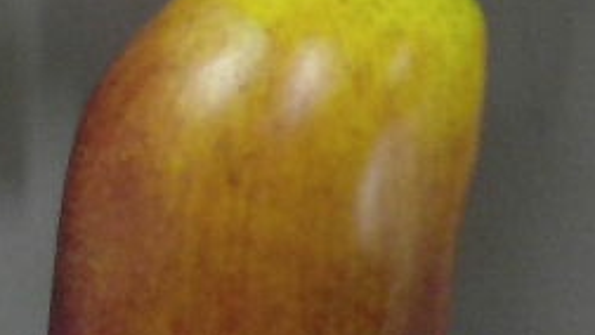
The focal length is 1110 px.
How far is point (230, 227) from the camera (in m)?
0.15
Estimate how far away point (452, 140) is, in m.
0.15
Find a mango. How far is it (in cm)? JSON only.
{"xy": [275, 147], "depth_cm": 14.8}
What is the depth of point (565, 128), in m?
0.20
